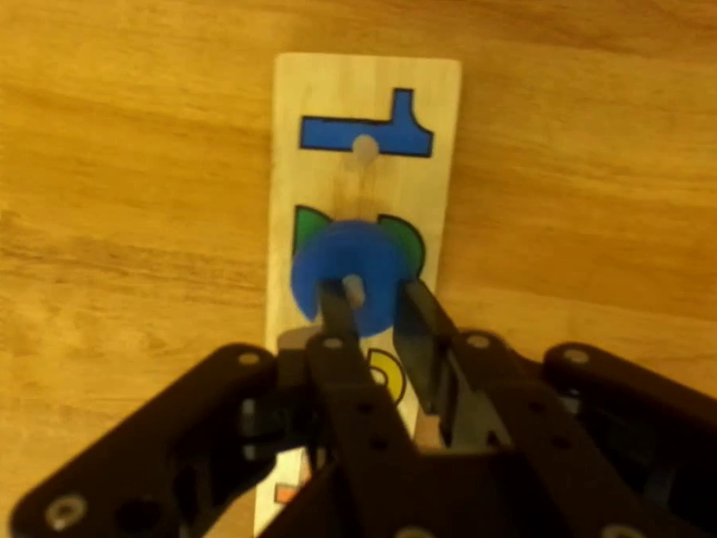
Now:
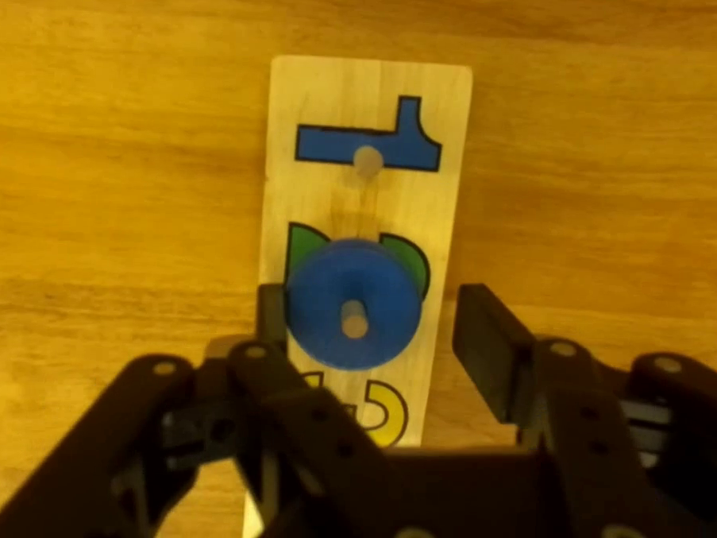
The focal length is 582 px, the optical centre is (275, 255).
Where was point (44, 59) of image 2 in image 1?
[125, 41]
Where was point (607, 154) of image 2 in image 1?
[641, 161]
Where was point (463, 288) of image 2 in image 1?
moved
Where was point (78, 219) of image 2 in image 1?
[144, 188]
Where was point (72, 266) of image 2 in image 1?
[136, 230]
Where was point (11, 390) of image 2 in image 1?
[73, 337]
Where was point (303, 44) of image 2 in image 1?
[362, 41]
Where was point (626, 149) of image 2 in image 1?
[659, 157]
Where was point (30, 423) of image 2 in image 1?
[87, 369]
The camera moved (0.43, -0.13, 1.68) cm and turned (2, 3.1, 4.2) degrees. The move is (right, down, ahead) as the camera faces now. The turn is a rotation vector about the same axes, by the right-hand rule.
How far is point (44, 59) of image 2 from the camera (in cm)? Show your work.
In image 1: (125, 41)
Lens distortion: small
Without the rotation = (125, 41) rotated by (-2, -3.1, -4.2) degrees = (78, 73)
Shift in x = 78 - 44 = 34 px
Pixels from centre = 78 - 275 = -197 px
Depth = (focal length * move right - pixels from centre * move ahead) / shift = (582 * 0.43 - (-197) * 1.68) / 34 = (250.26 - (-330.96)) / 34 = 581.22 / 34 = 17.1 cm
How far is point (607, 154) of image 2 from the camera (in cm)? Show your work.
In image 1: (641, 161)
Lens distortion: small
Without the rotation = (641, 161) rotated by (-2, -3.1, -4.2) degrees = (590, 160)
Shift in x = 590 - 607 = -17 px
Pixels from centre = 590 - 275 = 315 px
Depth = (focal length * move right - pixels from centre * move ahead) / shift = (582 * 0.43 - 315 * 1.68) / (-17) = (250.26 - 529.2) / (-17) = -278.94 / (-17) = 16.4 cm
